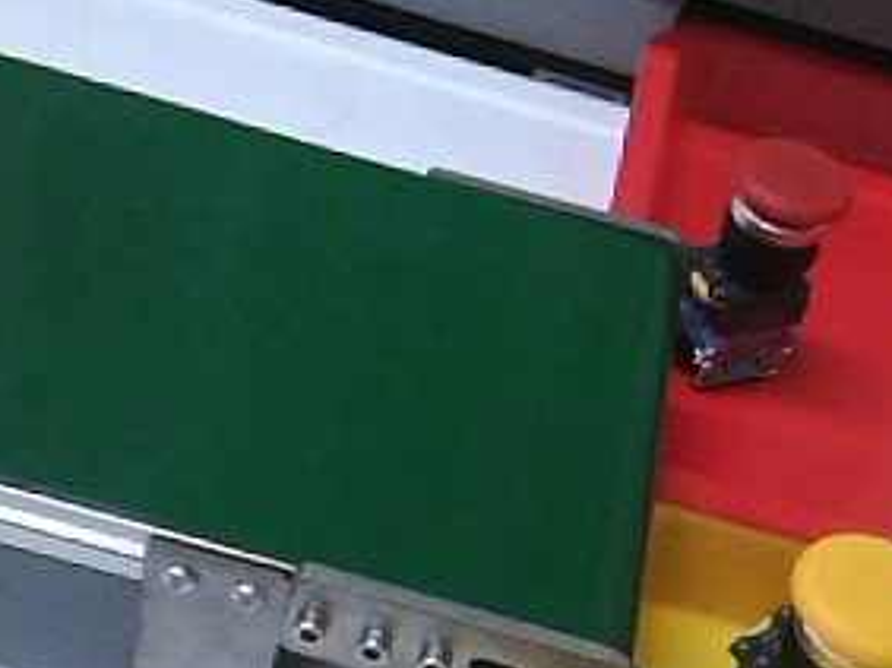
Before I pick it up, is the red button @ (795, 185) wider than 16 mm?
Options: Yes | No
Yes
